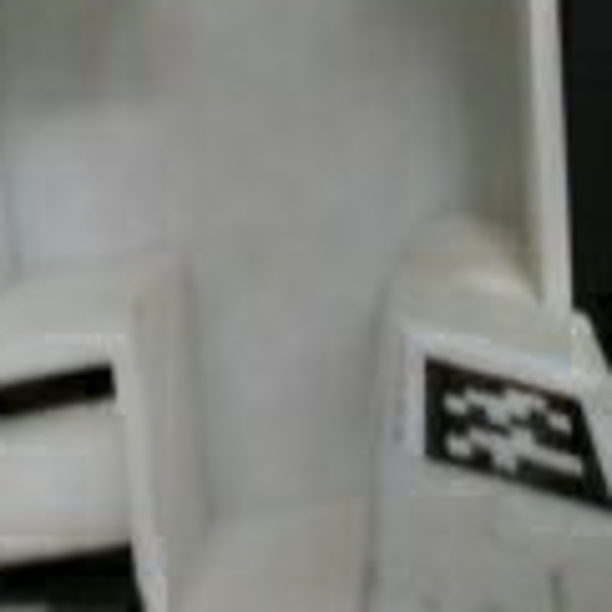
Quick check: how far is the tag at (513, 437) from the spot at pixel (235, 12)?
roughly 3.1 in
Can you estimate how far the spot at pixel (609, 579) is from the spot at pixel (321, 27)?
~3.5 in
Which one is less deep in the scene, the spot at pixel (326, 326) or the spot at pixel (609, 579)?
Pretty sure it's the spot at pixel (609, 579).
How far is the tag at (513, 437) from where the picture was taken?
Close to 3.5 in.
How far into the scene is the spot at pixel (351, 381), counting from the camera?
Its depth is about 6.1 in.
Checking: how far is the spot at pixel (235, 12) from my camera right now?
Its depth is about 5.8 in.
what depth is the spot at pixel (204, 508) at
6.3 in.
